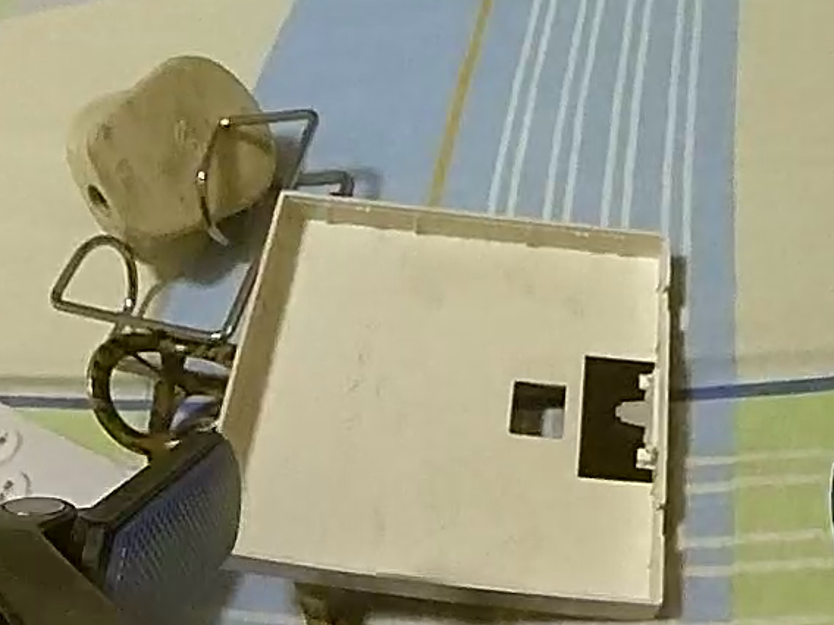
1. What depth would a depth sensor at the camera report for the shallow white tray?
approx. 22.3 cm
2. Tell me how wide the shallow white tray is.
approx. 8.9 cm
